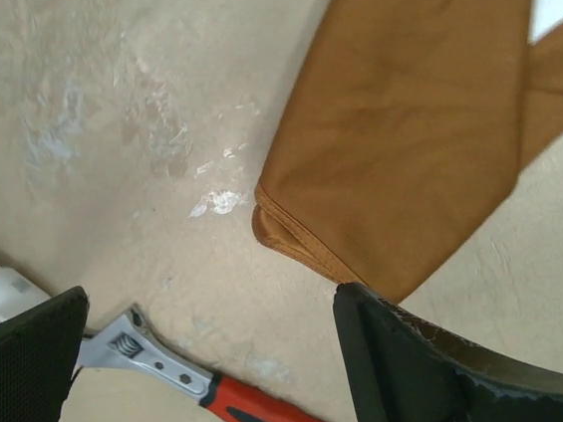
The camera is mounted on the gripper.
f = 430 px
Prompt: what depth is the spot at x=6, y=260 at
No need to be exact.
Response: Depth: 12 in.

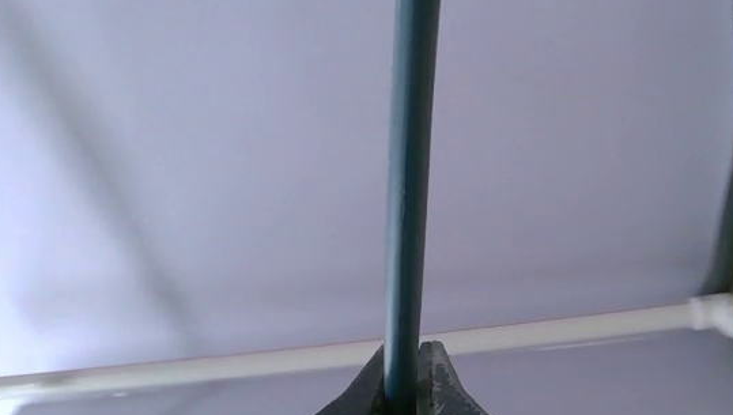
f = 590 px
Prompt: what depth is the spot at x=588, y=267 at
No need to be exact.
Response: Depth: 25 in.

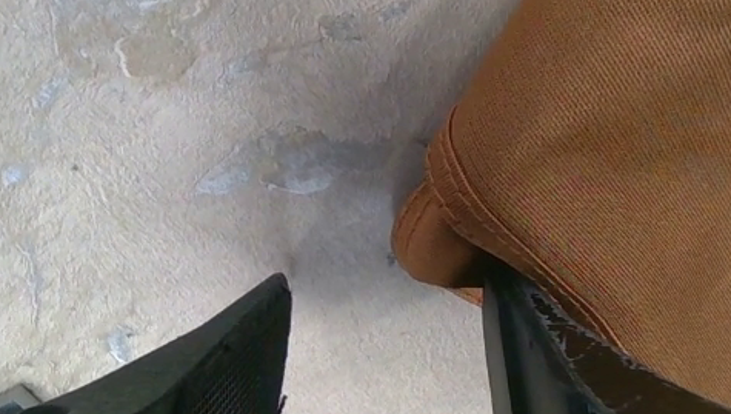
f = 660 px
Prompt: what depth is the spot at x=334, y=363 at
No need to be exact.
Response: Depth: 7 in.

